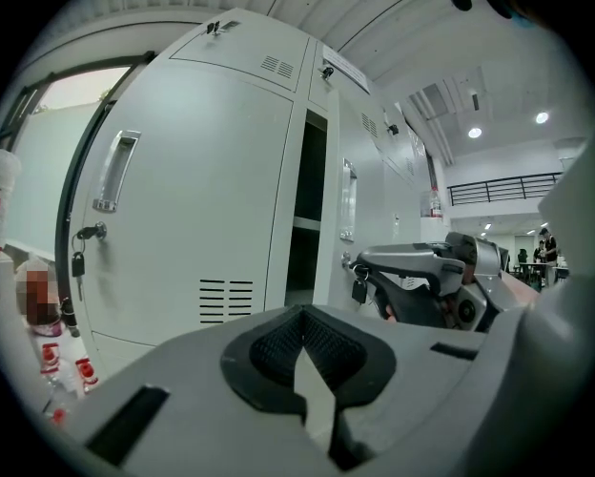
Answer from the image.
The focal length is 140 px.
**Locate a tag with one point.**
(359, 289)

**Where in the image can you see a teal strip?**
not visible

